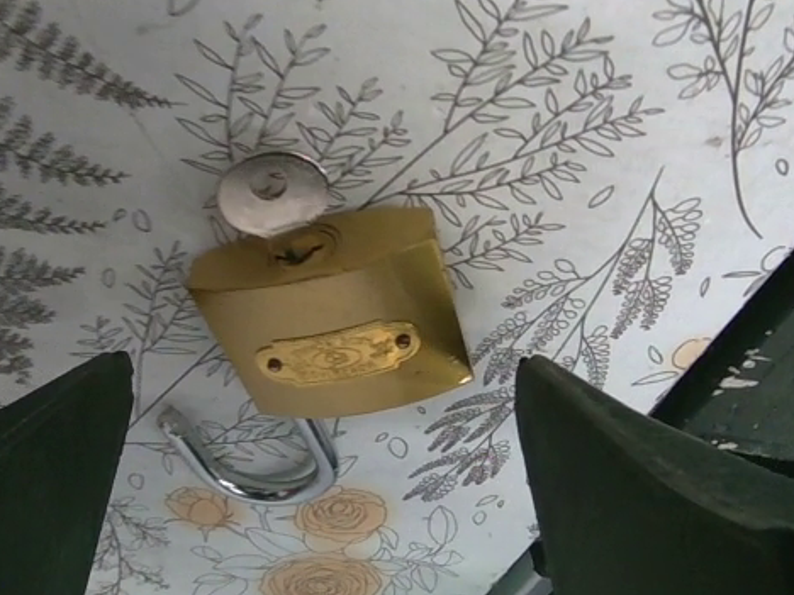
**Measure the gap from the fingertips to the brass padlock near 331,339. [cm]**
1.4 centimeters.

